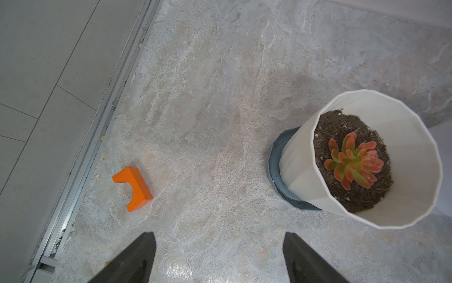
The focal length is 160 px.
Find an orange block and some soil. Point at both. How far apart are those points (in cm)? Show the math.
Orange block: pixel (129, 175), depth ≈ 25.1 cm
Soil: pixel (336, 124), depth ≈ 21.7 cm
Difference across the image ≈ 31.3 cm
Depth difference = 25.1 − 21.7 = 3.4 cm
Total distance = √(difference across the image² + depth difference²) = √(31.3² + 3.4²) = 31.5 cm
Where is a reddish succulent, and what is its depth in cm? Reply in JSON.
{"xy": [353, 163], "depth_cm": 18.9}
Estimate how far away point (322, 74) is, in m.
0.331
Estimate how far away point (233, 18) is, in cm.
35.5
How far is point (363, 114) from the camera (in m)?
0.208
